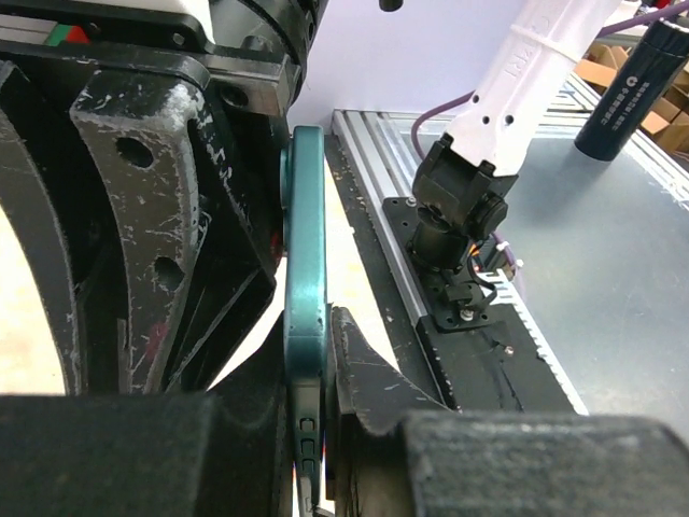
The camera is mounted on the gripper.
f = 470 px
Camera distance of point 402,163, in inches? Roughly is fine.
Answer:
about 26 in
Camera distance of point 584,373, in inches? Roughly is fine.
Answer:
about 19 in
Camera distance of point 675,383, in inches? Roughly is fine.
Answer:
about 20 in
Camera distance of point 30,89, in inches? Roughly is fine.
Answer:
about 4 in
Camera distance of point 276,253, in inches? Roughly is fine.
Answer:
about 6 in
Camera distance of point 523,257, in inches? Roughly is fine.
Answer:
about 23 in
